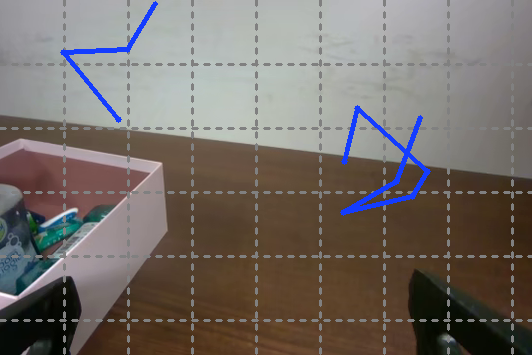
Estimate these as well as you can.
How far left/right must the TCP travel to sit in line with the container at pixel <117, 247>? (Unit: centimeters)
left 10.3 cm
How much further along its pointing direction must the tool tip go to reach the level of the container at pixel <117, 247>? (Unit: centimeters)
16.1 cm
